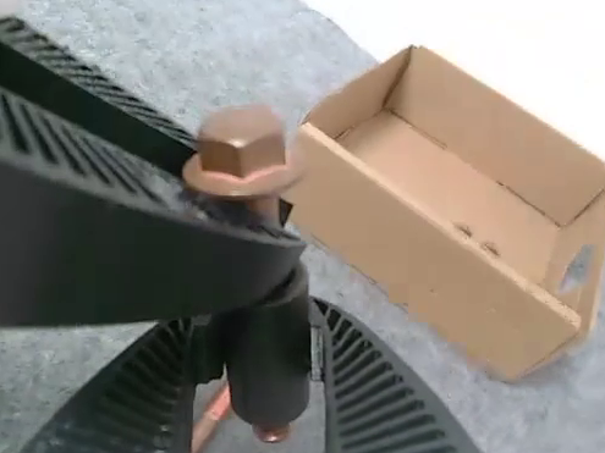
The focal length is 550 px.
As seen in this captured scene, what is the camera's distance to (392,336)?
13.05 inches

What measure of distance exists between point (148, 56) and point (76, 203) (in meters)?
0.378

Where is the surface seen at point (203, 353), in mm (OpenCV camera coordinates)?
(-20, 26, 114)

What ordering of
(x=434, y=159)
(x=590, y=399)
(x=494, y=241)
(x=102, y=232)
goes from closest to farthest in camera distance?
(x=102, y=232), (x=590, y=399), (x=494, y=241), (x=434, y=159)

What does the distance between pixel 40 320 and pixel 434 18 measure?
1.618 feet

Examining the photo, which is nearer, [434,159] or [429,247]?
[429,247]

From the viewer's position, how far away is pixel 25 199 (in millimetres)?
62

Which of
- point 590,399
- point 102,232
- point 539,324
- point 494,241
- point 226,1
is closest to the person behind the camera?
point 102,232

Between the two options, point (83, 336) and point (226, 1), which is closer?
point (83, 336)

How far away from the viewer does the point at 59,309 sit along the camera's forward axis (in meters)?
0.070

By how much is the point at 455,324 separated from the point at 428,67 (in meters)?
0.228

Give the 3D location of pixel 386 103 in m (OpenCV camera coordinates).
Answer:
(0.075, -0.110, 0.493)

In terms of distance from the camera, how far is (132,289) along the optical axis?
7.7 cm

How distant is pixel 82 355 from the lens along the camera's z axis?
0.259 m

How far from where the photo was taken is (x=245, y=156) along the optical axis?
0.106 m

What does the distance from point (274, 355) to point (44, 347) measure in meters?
0.180

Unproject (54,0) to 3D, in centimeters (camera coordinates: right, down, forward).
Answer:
(-19.0, -17.3, 41.3)

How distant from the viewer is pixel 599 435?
0.341 metres

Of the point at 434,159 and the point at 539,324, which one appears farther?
the point at 434,159

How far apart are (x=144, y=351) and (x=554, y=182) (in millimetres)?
427

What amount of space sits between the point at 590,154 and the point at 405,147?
14.0 centimetres

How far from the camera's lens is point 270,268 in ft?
0.341

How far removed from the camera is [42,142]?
0.074 m
